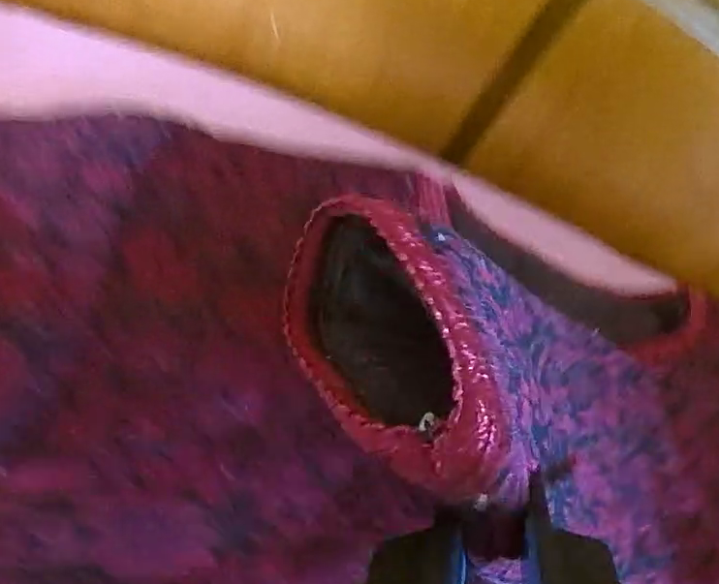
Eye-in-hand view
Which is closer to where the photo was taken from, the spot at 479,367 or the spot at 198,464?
The spot at 479,367
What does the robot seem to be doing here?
Handling a patterned piece of fabric, possibly a garment.
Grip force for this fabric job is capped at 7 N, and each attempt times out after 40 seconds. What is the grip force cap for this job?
7 N
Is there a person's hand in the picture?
No, none is visible.
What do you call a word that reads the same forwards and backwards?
A palindrome.
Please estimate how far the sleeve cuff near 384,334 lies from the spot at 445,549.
About 2.0 in
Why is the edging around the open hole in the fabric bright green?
It isn't green; it's red.
